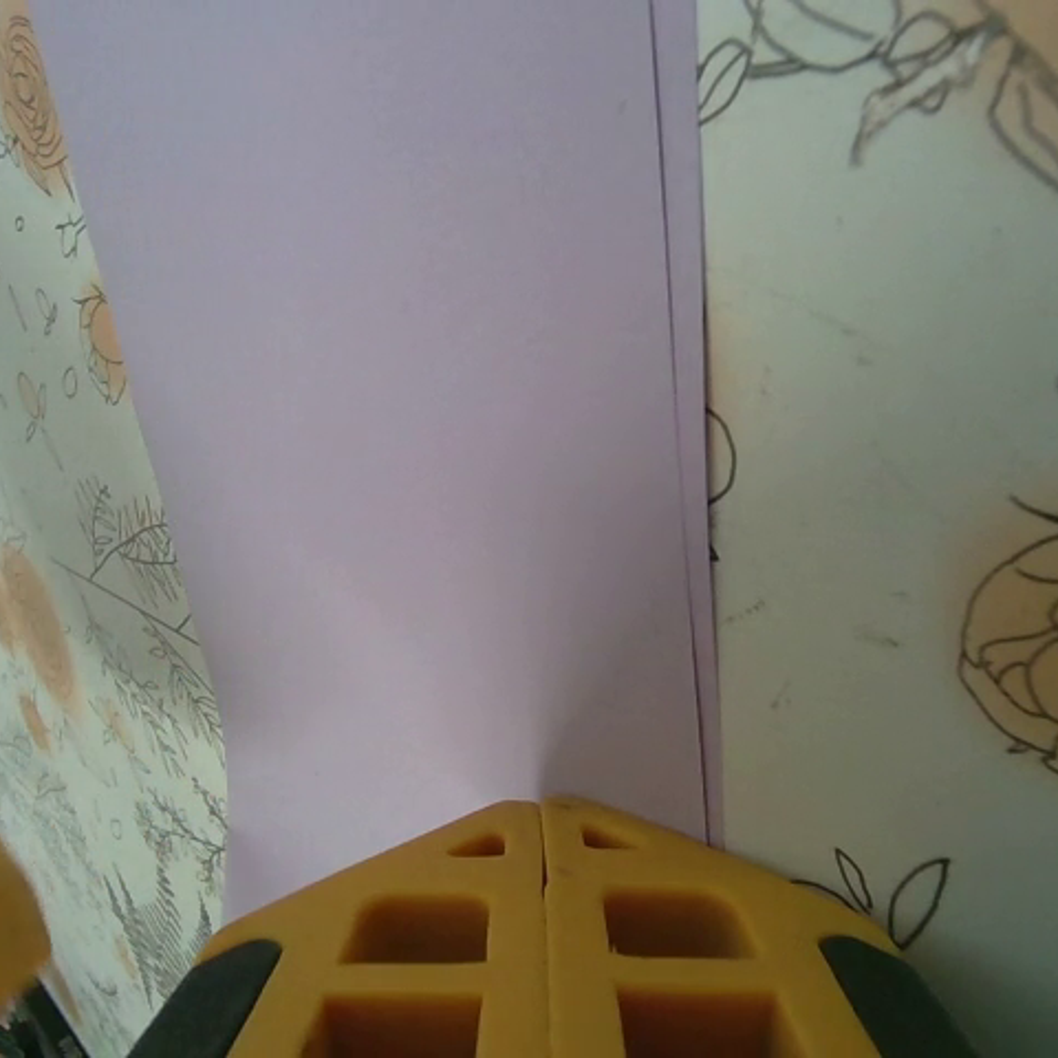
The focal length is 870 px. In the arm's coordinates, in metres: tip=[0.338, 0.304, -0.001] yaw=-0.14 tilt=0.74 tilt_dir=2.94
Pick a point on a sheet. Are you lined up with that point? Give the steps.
Sheet: pixel (413, 441)
Where the gripper would land if lowered straight down: (556, 840)
Offset right in the image: about -0.019 m
Offset up in the image: about 0.041 m
Image right, in the arm's axes = (cos(yaw), sin(yaw)) = (cos(-0.14), sin(-0.14)) = (0.990, -0.140)
Image up, in the arm's axes = (-sin(yaw), cos(yaw)) = (0.140, 0.990)
Move = offset right * image right + offset up * image up = -0.019 * (0.990, -0.140) + 0.041 * (0.140, 0.990) = (-0.013, 0.043) m
Goal = tip + move = (0.338, 0.304) + (-0.013, 0.043) = (0.325, 0.347) m
Length of the move = sqrt((-0.013)^2 + 0.043^2) = 0.045 m
Lined up (within 0.02 m)? 0.045 >= 0.02, so no
